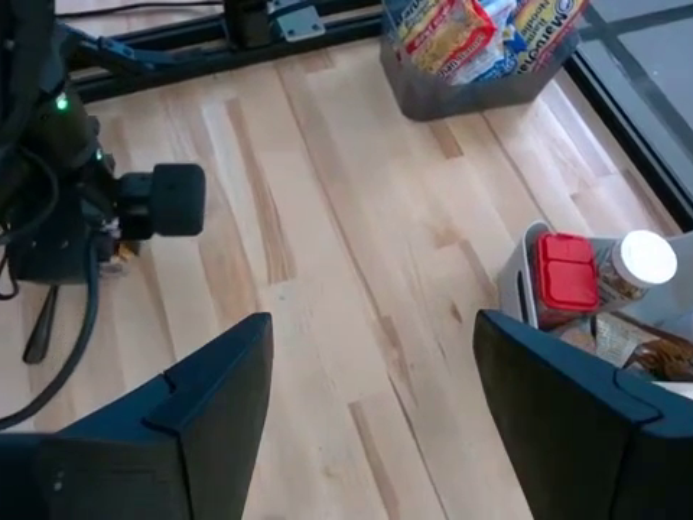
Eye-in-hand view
Q: How much does the wrist need to advance for the fingertips to be even with the red-lidded container seen at [565, 260] (cm)?
A: 27cm.
Q: Operator check: the red-lidded container seen at [565, 260] left or right of TCP?
A: Right.
